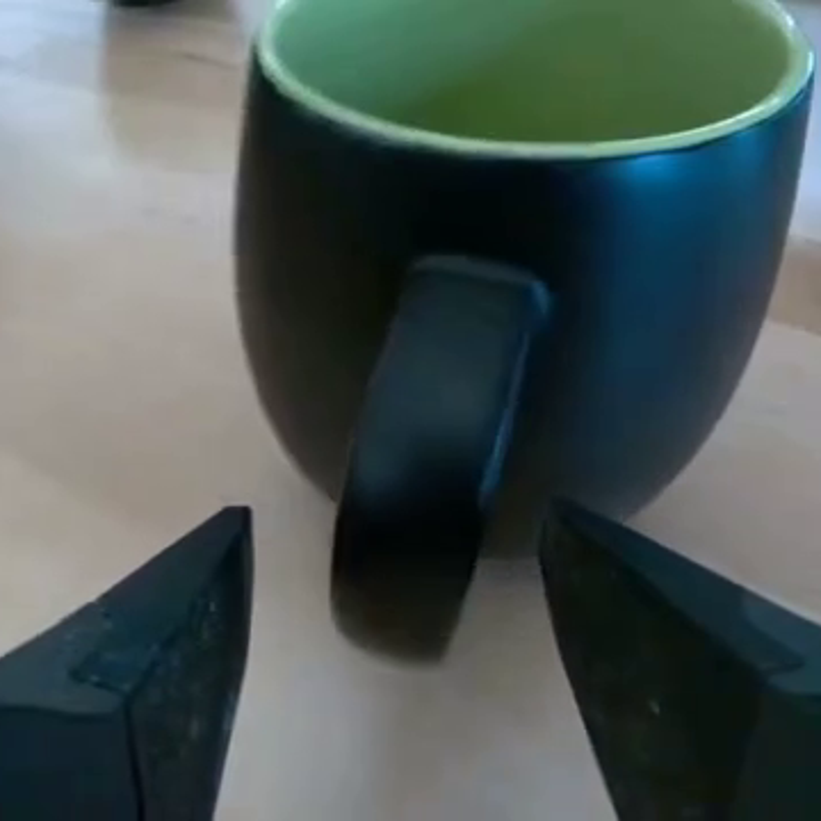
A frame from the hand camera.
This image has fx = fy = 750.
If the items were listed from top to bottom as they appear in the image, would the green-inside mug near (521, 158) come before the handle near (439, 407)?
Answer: yes
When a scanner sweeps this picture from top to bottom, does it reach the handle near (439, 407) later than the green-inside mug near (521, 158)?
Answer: yes
